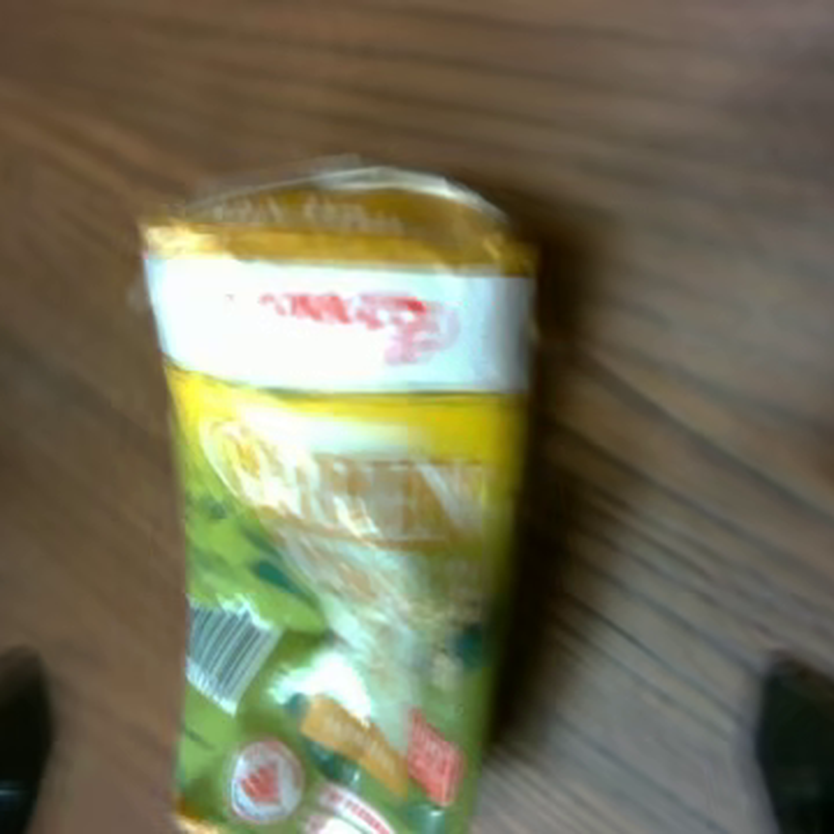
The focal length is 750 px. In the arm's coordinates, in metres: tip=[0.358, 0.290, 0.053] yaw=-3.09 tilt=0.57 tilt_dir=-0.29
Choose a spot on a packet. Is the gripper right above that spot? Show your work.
Packet: pixel (339, 279)
Where the gripper would land: (505, 587)
Error right in the picture ≈ -0.019 m
Error up in the picture ≈ 0.050 m
Picture right, in the arm's axes = (cos(yaw), sin(yaw)) = (cos(-3.09), sin(-3.09)) = (-0.999, -0.052)
Picture up, in the arm's axes = (-sin(yaw), cos(yaw)) = (0.052, -0.999)
Move = error right × picture right + error up × picture up = -0.019 × (-0.999, -0.052) + 0.050 × (0.052, -0.999) = (0.022, -0.049) m
New position = tip + move = (0.358, 0.290) + (0.022, -0.049) = (0.380, 0.241) m
Length of the move = √(0.022² + (-0.049)²) = 0.054 m
Lined up (within 0.02 m)? 0.054 ≥ 0.02, so no
